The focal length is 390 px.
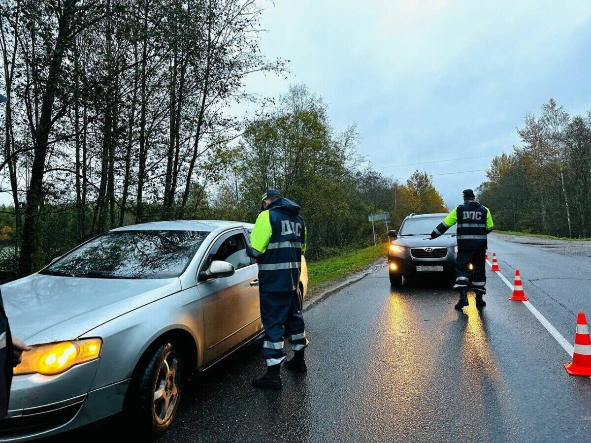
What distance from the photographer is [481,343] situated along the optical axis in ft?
15.8

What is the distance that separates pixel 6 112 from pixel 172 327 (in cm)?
926

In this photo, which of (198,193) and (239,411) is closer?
(239,411)

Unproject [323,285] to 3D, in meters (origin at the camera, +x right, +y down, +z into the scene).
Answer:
(0.73, 1.68, 10.32)

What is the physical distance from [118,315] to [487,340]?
4.29 meters

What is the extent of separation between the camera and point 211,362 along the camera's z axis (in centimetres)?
359

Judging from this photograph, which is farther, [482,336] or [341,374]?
[482,336]

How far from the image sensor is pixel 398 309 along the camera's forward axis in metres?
6.81

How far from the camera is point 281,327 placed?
376 centimetres

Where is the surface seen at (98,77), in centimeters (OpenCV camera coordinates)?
(-400, -293, 800)

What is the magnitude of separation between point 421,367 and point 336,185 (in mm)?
26166

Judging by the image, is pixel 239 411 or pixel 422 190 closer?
pixel 239 411

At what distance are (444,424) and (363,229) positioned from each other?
46.1 m

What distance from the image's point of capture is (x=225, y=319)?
150 inches

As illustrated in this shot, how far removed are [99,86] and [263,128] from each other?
1707cm

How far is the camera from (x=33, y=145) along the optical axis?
27.3 feet

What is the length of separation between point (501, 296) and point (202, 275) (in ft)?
20.9

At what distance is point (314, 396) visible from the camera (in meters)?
3.48

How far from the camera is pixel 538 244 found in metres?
23.0

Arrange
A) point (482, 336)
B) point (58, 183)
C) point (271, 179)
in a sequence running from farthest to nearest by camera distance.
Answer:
point (271, 179) > point (58, 183) > point (482, 336)

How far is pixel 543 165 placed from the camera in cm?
4316

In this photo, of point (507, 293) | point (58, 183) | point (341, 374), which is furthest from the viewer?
point (58, 183)

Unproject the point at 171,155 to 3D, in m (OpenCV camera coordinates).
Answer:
(-3.51, -1.85, 11.12)
